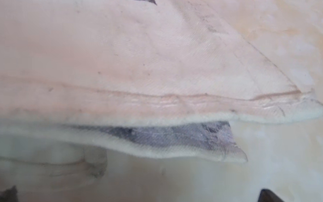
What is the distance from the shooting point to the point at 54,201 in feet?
0.465

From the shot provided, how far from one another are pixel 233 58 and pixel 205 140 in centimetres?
4.6

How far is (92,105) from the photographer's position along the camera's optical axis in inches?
3.07

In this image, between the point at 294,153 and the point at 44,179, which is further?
the point at 294,153

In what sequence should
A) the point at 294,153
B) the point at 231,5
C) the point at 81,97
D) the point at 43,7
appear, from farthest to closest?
the point at 231,5, the point at 294,153, the point at 43,7, the point at 81,97

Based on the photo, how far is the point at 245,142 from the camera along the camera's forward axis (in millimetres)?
183

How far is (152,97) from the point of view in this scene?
0.316ft

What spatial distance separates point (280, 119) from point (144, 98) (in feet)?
0.217

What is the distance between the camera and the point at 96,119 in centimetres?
7.6

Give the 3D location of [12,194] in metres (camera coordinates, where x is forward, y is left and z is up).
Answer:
(0.090, 0.055, -0.031)

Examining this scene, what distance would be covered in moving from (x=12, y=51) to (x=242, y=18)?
8.69 inches

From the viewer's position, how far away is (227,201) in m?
0.163

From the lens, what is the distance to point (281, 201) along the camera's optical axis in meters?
0.094

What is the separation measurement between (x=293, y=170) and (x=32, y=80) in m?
0.174

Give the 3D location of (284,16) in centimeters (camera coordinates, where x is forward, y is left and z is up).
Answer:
(25.5, -12.6, 8.4)

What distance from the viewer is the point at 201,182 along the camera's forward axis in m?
0.164

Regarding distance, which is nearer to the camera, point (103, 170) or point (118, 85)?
point (118, 85)
